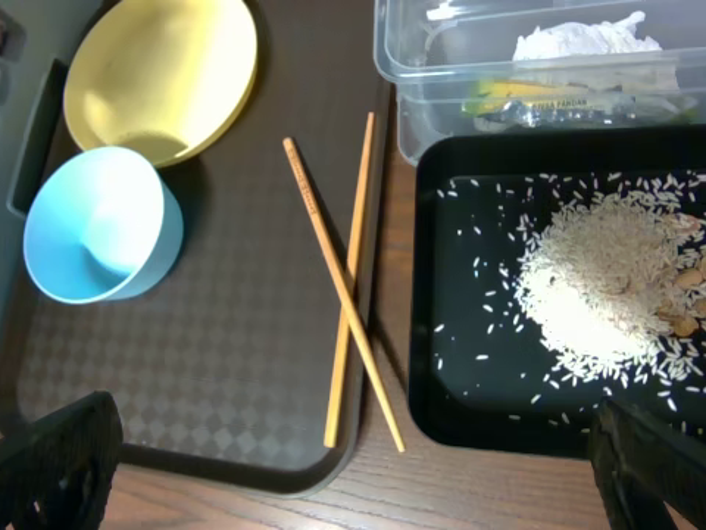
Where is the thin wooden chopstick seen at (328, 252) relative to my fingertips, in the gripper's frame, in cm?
left: 1.6 centimeters, down: 6.1 centimeters and forward: 23.5 centimeters
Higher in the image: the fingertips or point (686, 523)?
the fingertips
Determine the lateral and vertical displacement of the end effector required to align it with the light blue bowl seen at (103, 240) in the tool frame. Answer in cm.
left: 20.4 centimeters and down: 7.5 centimeters
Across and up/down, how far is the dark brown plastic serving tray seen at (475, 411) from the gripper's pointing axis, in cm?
right: 7.8 centimeters and down: 13.5 centimeters
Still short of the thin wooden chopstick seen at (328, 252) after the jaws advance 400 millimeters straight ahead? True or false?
false
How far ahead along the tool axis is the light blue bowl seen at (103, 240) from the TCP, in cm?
approx. 29.0 centimeters
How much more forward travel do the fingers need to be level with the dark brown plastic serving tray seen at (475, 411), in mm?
approx. 159 millimeters
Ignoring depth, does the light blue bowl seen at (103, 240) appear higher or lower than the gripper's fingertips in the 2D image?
higher
